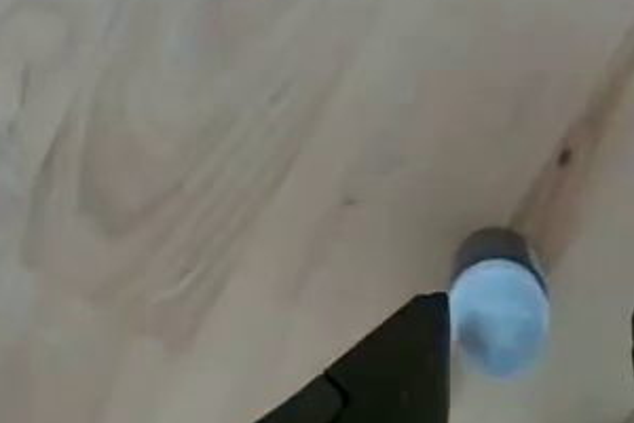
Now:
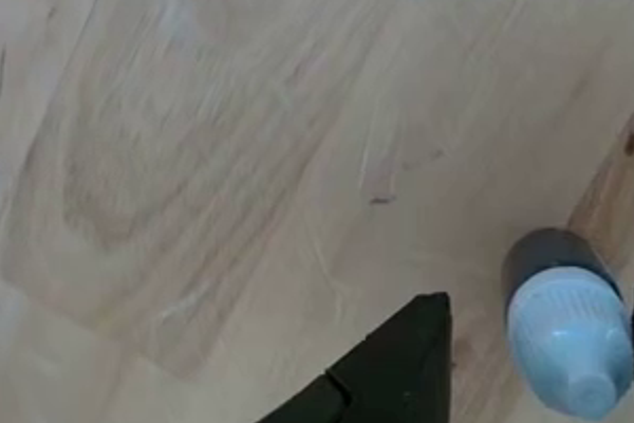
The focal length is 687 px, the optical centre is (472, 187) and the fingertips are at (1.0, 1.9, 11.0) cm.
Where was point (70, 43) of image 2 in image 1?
[86, 60]
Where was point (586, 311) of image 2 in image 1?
[512, 296]
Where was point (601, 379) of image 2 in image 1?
[514, 349]
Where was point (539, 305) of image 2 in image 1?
[474, 290]
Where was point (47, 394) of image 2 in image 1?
[56, 365]
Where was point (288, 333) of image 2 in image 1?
[269, 312]
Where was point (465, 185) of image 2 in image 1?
[423, 189]
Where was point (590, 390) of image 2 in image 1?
[505, 356]
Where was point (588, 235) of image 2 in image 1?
[526, 234]
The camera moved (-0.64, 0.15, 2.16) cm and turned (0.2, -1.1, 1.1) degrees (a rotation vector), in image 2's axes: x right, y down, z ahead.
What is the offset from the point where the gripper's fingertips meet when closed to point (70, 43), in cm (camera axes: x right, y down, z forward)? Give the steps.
In image 1: (86, 60)
Lens distortion: small
Without the rotation = (86, 60) rotated by (-0.2, 1.1, -1.1) degrees = (101, 71)
Parallax in x = 101 - 70 = 31 px
Pixels from centre = 101 - 472 = -371 px
Depth = (focal length × move right - pixels from centre × move ahead) / parallax = (687 × (-0.64) - (-371) × 2.16) / 31 = (-439.68 - (-801.36)) / 31 = 361.68 / 31 = 11.7 cm
Right of the camera = (x - centre x) × depth / focal length = (70 - 472) × 11.7 / 687 = -6.8 cm
Down from the camera = (y - centre y) × depth / focal length = (43 - 187) × 11.7 / 687 = -2.5 cm
Offset = (right, down, depth) - fingertips = (-6.8, -2.5, 11.7) - (1.0, 1.9, 11.0) = (-7.8, -4.4, 0.7) cm
If I closed now, would that point be between the fingertips? no
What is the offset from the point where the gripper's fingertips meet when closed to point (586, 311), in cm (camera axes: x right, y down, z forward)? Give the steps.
In image 1: (512, 296)
Lens distortion: small
Without the rotation = (512, 296) rotated by (-0.2, 1.1, -1.1) degrees = (527, 298)
Parallax in x = 527 - 586 = -59 px
Pixels from centre = 527 - 472 = 55 px
Depth = (focal length × move right - pixels from centre × move ahead) / parallax = (687 × (-0.64) - 55 × 2.16) / (-59) = (-439.68 - 118.8) / (-59) = -558.48 / (-59) = 9.5 cm
Right of the camera = (x - centre x) × depth / focal length = (586 - 472) × 9.5 / 687 = 1.6 cm
Down from the camera = (y - centre y) × depth / focal length = (311 - 187) × 9.5 / 687 = 1.7 cm
Offset = (right, down, depth) - fingertips = (1.6, 1.7, 9.5) - (1.0, 1.9, 11.0) = (0.6, -0.2, -1.5) cm
If I closed now, would that point be between the fingertips? yes
